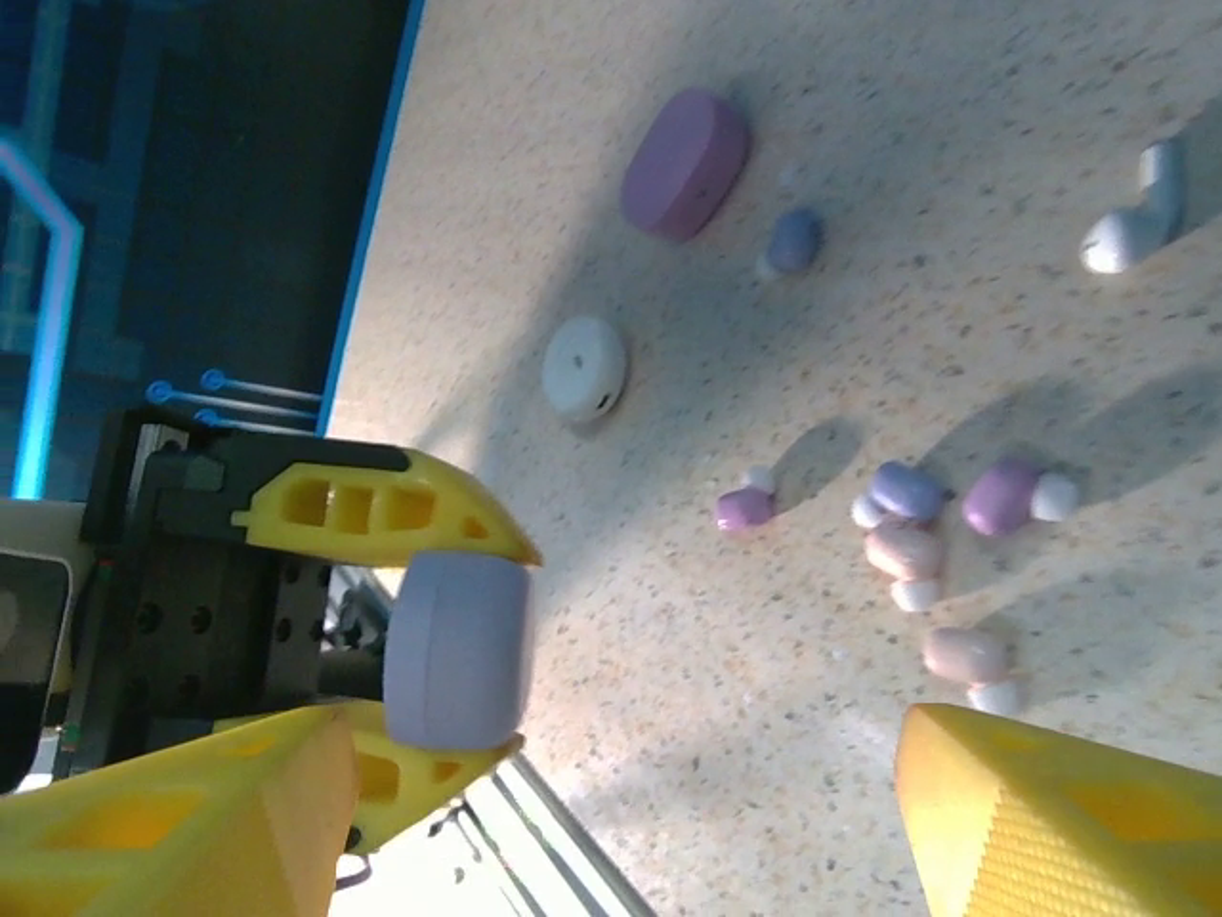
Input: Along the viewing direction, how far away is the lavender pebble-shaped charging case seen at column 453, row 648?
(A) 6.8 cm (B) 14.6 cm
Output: (B) 14.6 cm
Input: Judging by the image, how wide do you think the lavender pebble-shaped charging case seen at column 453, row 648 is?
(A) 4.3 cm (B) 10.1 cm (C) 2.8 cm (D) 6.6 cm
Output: (C) 2.8 cm
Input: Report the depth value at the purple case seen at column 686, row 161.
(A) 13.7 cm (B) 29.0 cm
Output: (B) 29.0 cm
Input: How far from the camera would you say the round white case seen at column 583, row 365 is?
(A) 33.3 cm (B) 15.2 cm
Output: (A) 33.3 cm
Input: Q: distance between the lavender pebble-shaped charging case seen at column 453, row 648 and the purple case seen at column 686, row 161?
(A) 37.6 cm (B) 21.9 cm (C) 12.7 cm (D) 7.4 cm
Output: (B) 21.9 cm
